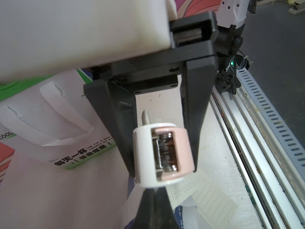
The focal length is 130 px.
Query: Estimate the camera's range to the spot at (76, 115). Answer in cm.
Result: 25.0 cm
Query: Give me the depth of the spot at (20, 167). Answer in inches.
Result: 17.0 in
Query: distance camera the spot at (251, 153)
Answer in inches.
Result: 12.5 in
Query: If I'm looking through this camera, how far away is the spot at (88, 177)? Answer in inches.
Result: 14.5 in
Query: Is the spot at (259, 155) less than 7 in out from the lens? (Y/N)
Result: N
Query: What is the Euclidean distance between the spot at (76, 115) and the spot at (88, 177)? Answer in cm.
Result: 20.8 cm
